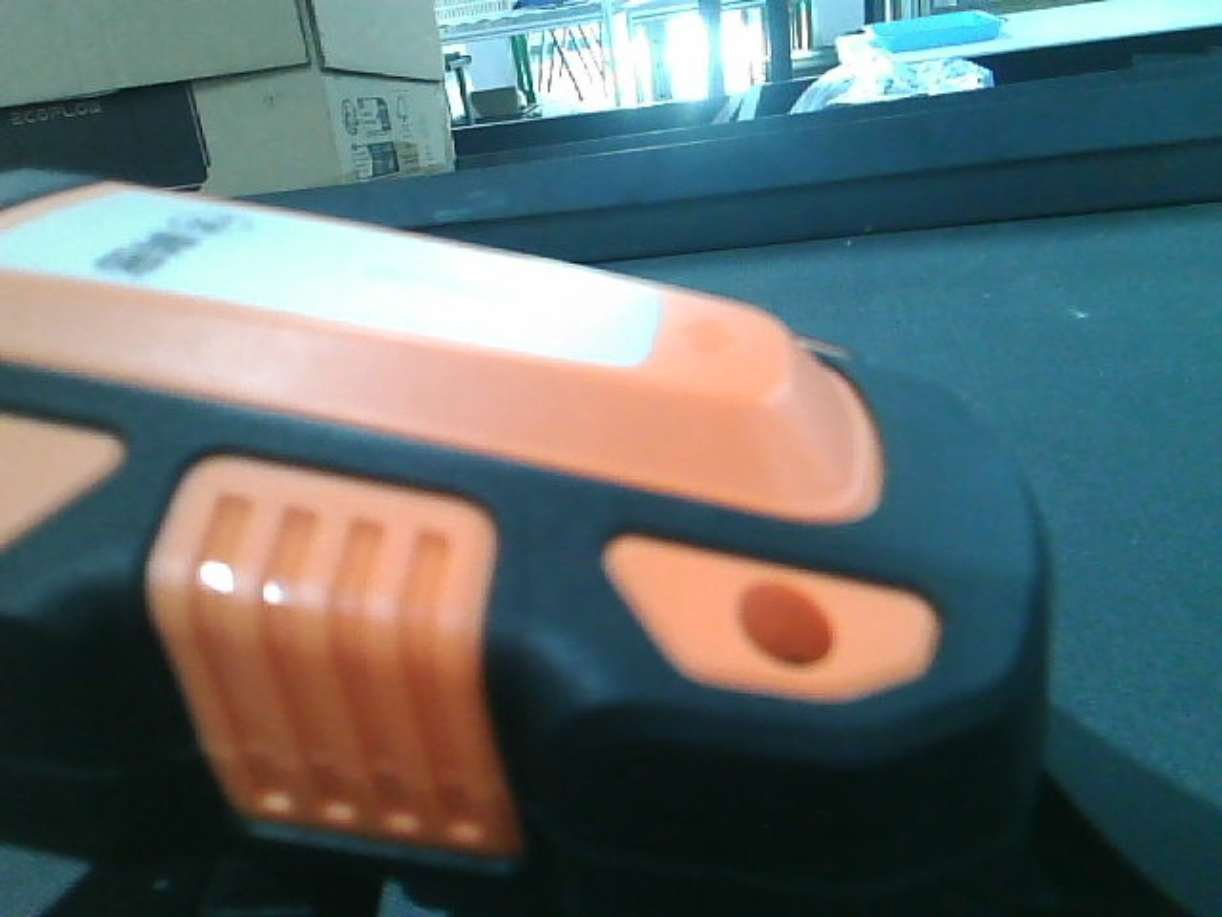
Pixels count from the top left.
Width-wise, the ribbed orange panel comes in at 2.1 centimetres.
